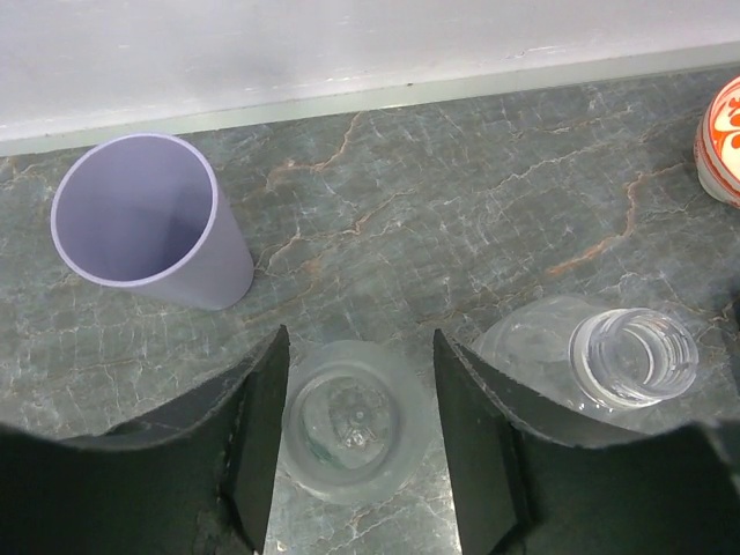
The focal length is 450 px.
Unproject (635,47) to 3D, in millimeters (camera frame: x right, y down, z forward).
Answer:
(249, -215, 416)

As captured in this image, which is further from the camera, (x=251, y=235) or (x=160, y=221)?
(x=251, y=235)

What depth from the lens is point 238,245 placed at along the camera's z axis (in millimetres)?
291

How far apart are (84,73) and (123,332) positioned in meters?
0.207

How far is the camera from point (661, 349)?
13.4 cm

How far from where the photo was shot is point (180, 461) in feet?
0.202

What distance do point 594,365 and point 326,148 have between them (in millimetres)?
300

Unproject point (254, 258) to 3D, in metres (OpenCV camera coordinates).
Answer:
(-0.089, -0.016, 0.359)

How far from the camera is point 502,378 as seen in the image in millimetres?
102

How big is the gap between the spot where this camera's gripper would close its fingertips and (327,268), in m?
0.211

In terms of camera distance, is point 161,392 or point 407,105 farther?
point 407,105

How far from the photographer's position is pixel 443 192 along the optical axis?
37.3 centimetres

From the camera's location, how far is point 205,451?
71mm

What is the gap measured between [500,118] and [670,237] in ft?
0.555

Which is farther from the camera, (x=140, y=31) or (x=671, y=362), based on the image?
(x=140, y=31)

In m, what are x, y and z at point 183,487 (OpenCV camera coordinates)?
(-0.026, 0.029, 0.063)

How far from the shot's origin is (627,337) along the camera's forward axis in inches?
5.40

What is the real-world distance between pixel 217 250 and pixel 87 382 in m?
0.177

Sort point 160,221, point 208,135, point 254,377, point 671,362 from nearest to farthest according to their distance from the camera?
point 254,377
point 671,362
point 160,221
point 208,135

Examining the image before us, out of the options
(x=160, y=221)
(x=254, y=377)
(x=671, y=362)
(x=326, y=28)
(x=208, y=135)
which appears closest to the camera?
(x=254, y=377)

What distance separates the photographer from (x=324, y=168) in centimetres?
38.0

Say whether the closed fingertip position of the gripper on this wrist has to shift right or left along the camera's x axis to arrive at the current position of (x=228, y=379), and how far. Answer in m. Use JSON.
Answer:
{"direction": "left", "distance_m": 0.030}

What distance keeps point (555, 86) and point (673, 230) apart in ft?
0.529

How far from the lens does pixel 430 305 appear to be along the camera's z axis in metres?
0.347

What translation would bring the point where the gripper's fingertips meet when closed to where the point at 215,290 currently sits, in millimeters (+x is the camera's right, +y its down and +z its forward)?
(-97, -13, 144)

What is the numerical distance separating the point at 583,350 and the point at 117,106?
0.415m

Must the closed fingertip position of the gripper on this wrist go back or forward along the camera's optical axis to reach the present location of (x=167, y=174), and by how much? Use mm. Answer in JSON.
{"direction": "forward", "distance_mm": 124}
